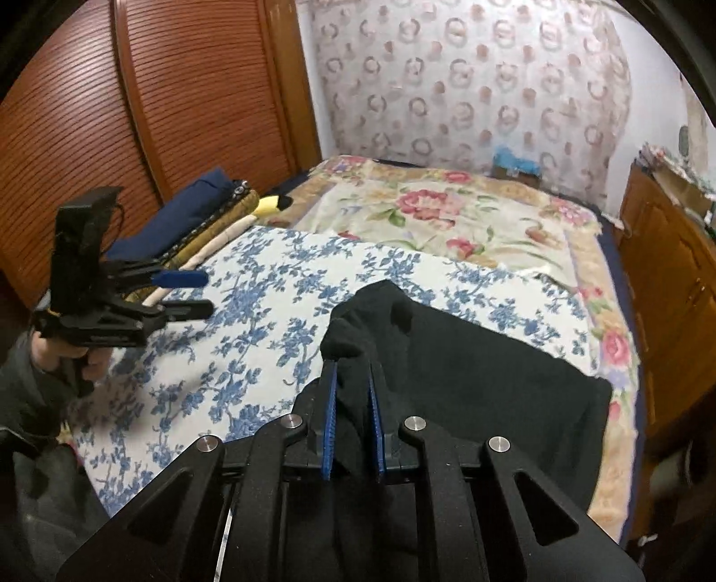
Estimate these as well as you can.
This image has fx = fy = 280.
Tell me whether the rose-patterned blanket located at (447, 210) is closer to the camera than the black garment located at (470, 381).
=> no
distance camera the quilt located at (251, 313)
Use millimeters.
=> 304
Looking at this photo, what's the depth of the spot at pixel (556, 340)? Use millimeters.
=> 219
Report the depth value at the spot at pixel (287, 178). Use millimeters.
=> 1309
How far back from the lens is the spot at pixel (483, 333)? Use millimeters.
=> 204
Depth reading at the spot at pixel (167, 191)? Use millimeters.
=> 792
